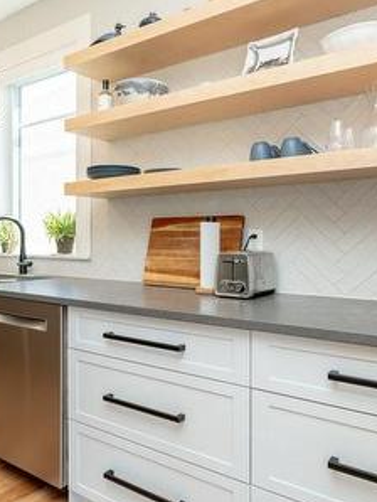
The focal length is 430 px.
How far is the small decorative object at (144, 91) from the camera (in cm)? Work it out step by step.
Edge pixels: (112, 92), (167, 83)
Physical size ≈ 26.8 cm
Apparent size = √((167 − 112)² + (92 − 83)²) = 56 px
Distance = focal length × physical size ÷ apparent size = 430 × 26.8 ÷ 56 = 205.8 cm
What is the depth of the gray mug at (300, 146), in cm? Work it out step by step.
Edge pixels: (279, 155), (317, 151)
Physical size ≈ 14.0 cm
Apparent size = √((317 − 279)² + (155 − 151)²) = 38 px
Distance = focal length × physical size ÷ apparent size = 430 × 14.0 ÷ 38 = 158.4 cm
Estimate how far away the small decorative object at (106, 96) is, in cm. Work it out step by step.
Edge pixels: (105, 79), (105, 109)
Physical size ≈ 15.2 cm
Apparent size = 109 − 79 = 30 px
Distance = focal length × physical size ÷ apparent size = 430 × 15.2 ÷ 30 = 217.9 cm
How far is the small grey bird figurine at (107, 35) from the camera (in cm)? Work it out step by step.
Edge pixels: (91, 45), (122, 23)
Physical size ≈ 18.8 cm
Apparent size = √((122 − 91)² + (45 − 23)²) = 38 px
Distance = focal length × physical size ÷ apparent size = 430 × 18.8 ÷ 38 = 212.7 cm
